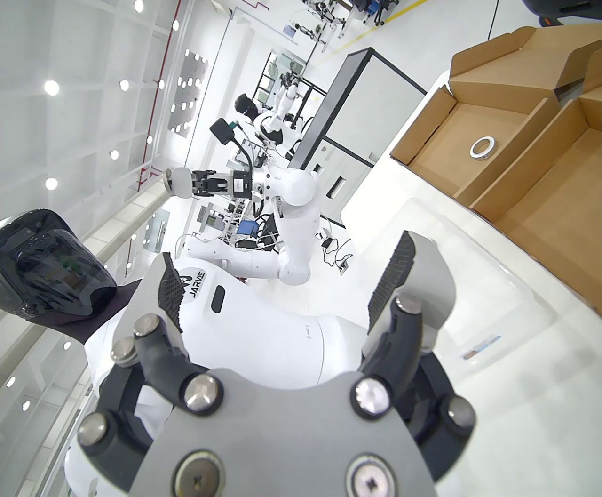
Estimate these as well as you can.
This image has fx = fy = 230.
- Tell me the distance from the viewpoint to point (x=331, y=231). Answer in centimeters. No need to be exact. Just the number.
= 284
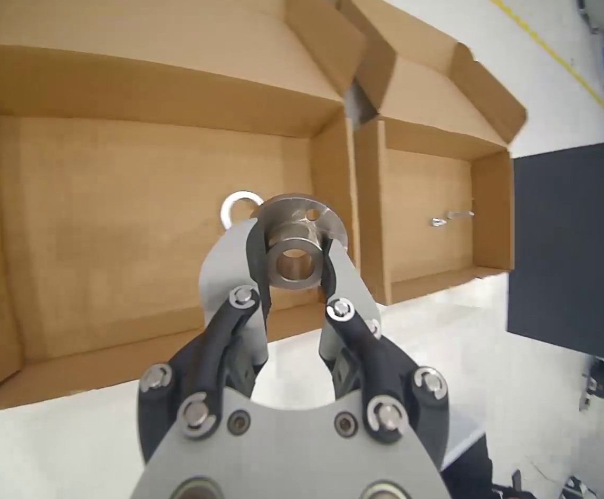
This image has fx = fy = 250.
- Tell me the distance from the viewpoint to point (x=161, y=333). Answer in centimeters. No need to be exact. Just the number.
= 24
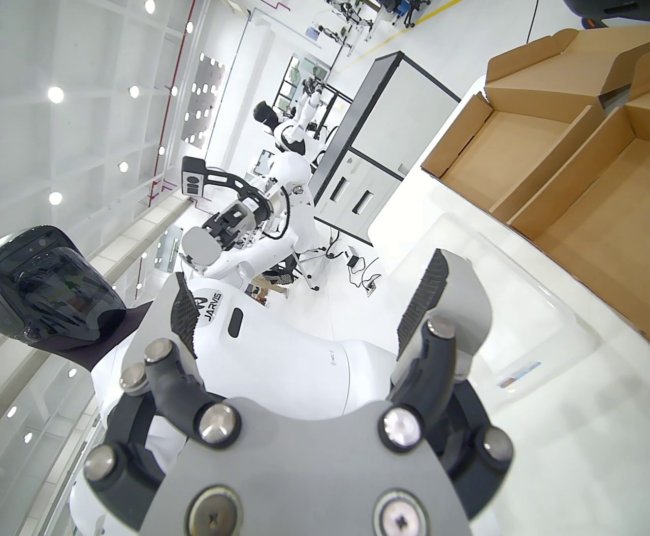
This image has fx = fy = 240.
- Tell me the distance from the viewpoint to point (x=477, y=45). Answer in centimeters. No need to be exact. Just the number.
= 190
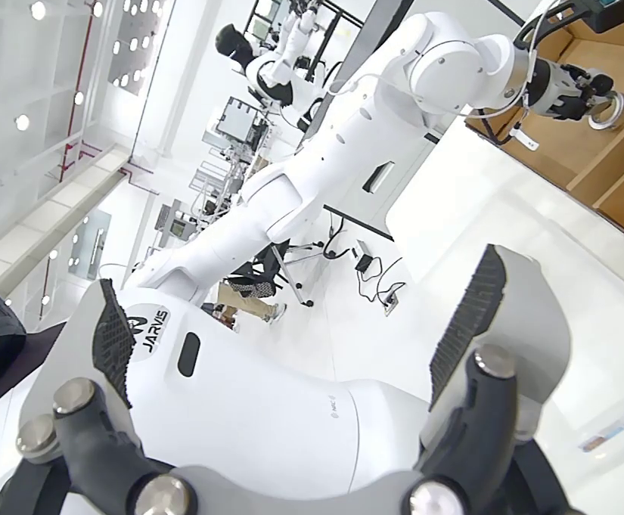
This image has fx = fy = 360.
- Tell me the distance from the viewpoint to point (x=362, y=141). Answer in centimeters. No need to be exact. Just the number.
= 46
